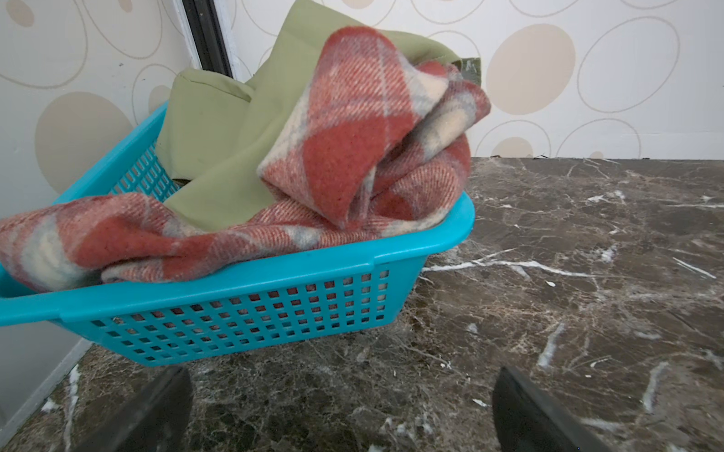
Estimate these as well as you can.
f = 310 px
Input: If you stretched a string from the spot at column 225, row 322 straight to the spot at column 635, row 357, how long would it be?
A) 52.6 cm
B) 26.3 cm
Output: B
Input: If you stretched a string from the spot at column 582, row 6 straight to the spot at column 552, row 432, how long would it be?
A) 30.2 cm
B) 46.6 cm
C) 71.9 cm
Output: B
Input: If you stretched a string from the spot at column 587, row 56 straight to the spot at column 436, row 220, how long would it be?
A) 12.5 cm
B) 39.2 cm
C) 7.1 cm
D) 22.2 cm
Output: B
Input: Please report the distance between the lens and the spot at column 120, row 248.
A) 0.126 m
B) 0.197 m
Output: A
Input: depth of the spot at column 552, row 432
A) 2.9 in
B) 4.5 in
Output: A
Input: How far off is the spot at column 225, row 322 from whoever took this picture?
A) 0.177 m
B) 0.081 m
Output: A
